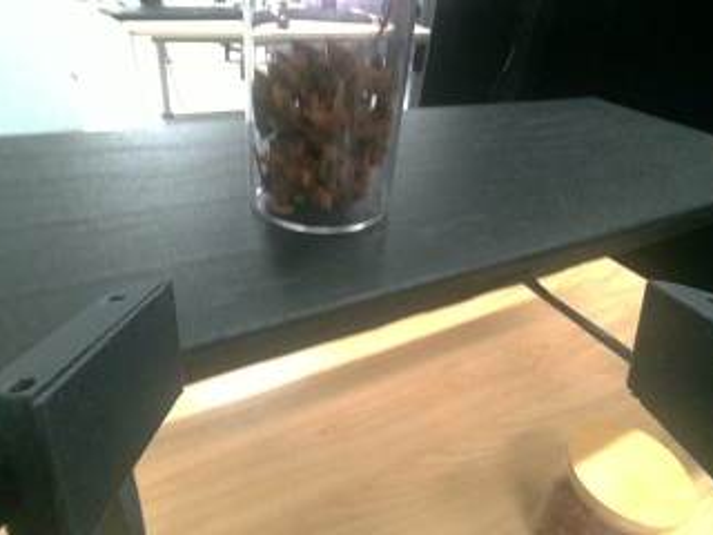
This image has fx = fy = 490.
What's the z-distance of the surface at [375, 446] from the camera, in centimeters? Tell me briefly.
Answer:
32.4 centimeters from the camera.
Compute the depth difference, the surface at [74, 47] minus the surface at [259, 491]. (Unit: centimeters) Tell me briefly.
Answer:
Roughly 123.3 centimeters farther from the camera.
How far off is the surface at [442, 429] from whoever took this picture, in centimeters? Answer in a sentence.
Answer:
The surface at [442, 429] sits about 34.2 centimeters away.
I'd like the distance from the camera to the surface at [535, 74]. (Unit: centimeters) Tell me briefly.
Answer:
Approximately 106.0 centimeters.
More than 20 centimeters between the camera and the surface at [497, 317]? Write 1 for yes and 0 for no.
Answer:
1
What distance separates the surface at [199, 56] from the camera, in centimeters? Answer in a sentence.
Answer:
That's 190.1 centimeters.
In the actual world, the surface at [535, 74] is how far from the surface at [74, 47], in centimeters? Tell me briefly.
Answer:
Somewhere around 138.7 centimeters.
